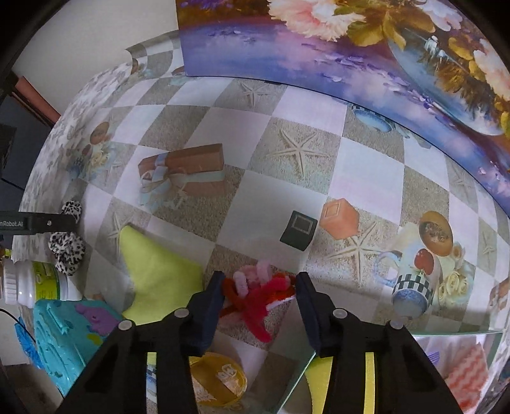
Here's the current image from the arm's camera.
Is the yellow round lid's pixel column index in the image lower than the black cube at pixel 298,231's?
Yes.
Would it be a mistake to describe the black cube at pixel 298,231 as being to the right of the yellow round lid in this photo?
No.
If your eyes travel up the frame, which of the yellow round lid or the orange cube at pixel 339,218 is the final one they meet?
The orange cube.
